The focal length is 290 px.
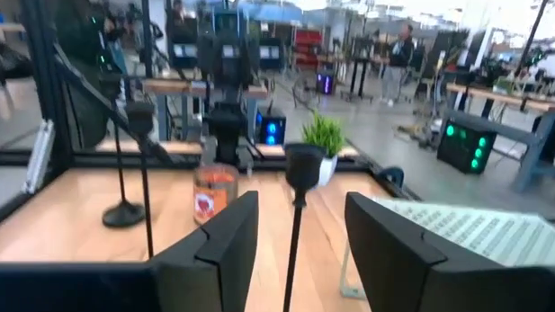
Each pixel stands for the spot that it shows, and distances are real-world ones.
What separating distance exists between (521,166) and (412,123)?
2.147m

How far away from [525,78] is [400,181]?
3411 millimetres

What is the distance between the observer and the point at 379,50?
469.0 cm

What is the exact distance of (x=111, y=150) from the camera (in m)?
0.708

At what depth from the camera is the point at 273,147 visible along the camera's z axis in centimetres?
88.1

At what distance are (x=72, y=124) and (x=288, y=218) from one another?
518 mm

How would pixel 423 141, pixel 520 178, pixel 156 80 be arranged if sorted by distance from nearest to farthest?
pixel 156 80, pixel 520 178, pixel 423 141

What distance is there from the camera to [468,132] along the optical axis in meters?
3.134

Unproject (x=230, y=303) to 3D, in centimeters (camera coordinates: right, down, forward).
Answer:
(-1.1, 3.5, 7.0)

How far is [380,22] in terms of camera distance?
451.8 cm

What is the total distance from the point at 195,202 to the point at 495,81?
393.6cm

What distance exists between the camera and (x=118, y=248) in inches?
16.69

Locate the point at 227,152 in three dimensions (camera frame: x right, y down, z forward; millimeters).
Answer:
(-118, -9, 687)

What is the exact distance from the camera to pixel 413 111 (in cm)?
511.7

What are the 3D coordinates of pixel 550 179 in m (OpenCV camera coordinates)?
(2.894, 0.248, 3.080)

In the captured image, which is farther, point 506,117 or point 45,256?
point 506,117

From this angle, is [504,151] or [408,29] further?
[408,29]

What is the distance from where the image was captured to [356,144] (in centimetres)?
377.5

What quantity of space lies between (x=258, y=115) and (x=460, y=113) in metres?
2.364

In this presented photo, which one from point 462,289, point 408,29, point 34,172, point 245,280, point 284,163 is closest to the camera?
point 462,289

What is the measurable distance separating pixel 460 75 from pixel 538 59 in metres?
0.750

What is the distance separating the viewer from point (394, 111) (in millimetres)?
5211

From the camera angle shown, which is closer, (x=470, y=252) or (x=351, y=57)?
(x=470, y=252)
